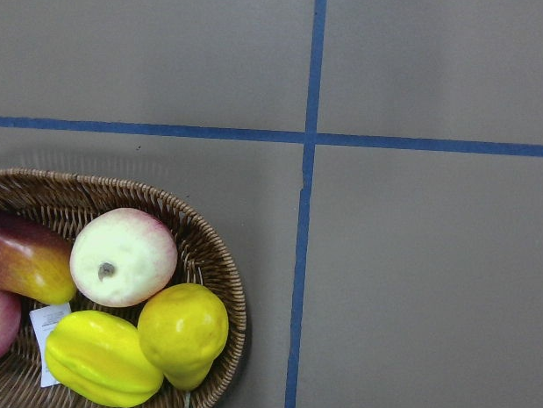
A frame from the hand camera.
How far would I have to move to get from the surface at <110, 10> to the basket seen at <213, 258> in a straight line? Roughly is fine. It comes to 247 mm.
Tell me the distance from the camera to the surface at <397, 38>. Roughly is fine. 349 mm.
Distance of the basket seen at <213, 258> from the lens? Roughly is fine. Depth: 353 mm.
Need depth of the surface at <110, 10> from the camera. Roughly is fine. Around 375 mm.
